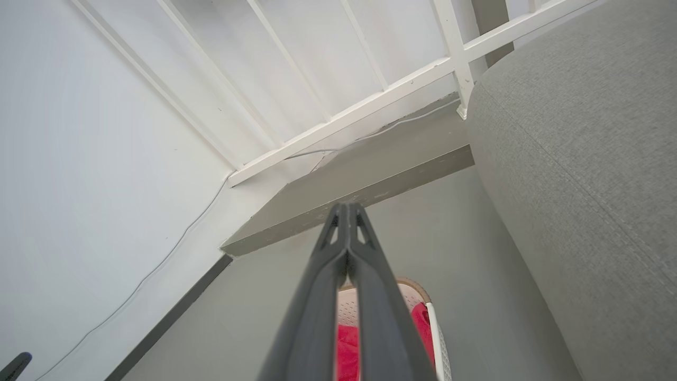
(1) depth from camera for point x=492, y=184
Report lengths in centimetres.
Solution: 40.3
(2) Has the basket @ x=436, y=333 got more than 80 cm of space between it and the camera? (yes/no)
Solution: No.
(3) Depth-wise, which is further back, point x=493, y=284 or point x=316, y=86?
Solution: point x=316, y=86
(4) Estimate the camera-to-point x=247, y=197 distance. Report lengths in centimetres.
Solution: 102.5
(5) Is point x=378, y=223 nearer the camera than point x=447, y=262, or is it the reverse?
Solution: point x=447, y=262
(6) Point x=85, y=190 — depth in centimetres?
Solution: 73.3
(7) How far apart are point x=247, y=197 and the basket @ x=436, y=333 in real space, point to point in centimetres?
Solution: 86.4
